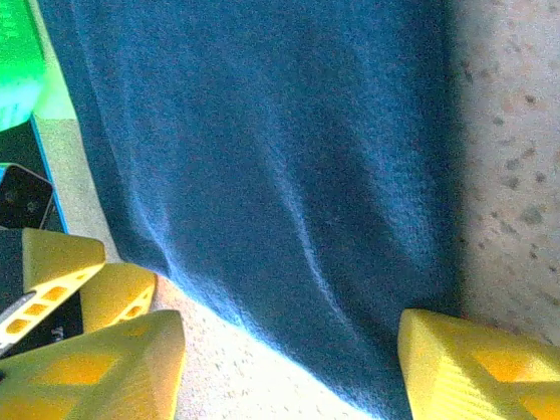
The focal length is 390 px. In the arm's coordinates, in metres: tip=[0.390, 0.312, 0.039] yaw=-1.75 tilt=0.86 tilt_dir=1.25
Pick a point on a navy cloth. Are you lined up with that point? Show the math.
Navy cloth: pixel (258, 80)
Spot straight below the gripper: (345, 296)
Offset right in the image ≈ -0.031 m
Offset up in the image ≈ 0.053 m
Image right, in the arm's axes = (cos(yaw), sin(yaw)) = (cos(-1.75), sin(-1.75)) = (-0.178, -0.984)
Image up, in the arm's axes = (-sin(yaw), cos(yaw)) = (0.984, -0.178)
Move = offset right * image right + offset up * image up = -0.031 * (-0.178, -0.984) + 0.053 * (0.984, -0.178) = (0.058, 0.021) m
Target = tip + move = (0.390, 0.312) + (0.058, 0.021) = (0.448, 0.333) m
Distance to move = sqrt(0.058^2 + 0.021^2) = 0.062 m
Lined up (within 0.02 m)? 0.062 >= 0.02, so no
